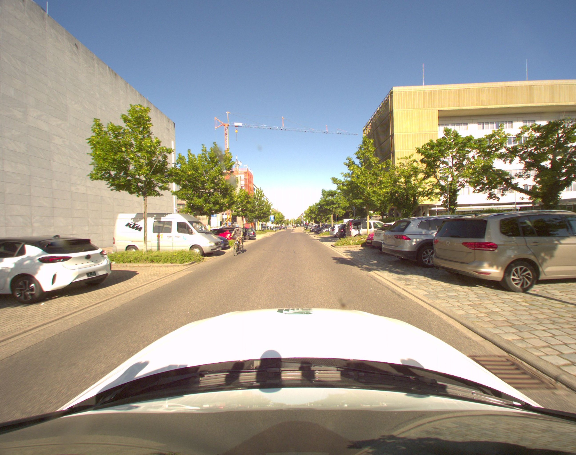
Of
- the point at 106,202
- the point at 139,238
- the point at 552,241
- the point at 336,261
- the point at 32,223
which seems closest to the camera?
the point at 552,241

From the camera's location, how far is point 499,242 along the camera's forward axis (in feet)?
14.6

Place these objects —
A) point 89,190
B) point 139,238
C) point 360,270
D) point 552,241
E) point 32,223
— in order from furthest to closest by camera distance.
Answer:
point 89,190 > point 32,223 > point 139,238 > point 360,270 > point 552,241

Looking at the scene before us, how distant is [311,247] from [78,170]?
17837 mm

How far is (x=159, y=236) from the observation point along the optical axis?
1150cm

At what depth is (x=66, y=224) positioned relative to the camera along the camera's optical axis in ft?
48.4

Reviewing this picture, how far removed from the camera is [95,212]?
16.9 meters

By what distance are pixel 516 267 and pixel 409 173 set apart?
25.7m

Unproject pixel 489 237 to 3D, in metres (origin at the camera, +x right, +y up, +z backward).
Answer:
(4.12, -0.22, -4.50)

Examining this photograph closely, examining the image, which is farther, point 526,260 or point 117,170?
point 117,170

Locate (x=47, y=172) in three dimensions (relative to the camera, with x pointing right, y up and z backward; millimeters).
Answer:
(-15560, 3400, -13706)

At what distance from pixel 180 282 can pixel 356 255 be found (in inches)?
286

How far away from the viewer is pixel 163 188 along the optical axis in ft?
35.4

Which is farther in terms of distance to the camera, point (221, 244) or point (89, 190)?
point (89, 190)

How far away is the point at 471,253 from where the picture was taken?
4.67 meters

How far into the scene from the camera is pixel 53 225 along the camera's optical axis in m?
14.0

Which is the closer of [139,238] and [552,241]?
[552,241]

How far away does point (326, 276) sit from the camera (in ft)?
20.5

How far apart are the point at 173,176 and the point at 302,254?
25.1ft

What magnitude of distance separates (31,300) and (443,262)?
960 centimetres

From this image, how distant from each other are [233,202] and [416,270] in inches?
609

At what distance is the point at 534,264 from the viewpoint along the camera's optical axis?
445 centimetres

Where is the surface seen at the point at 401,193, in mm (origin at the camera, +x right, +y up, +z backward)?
(13587, 4027, -26807)
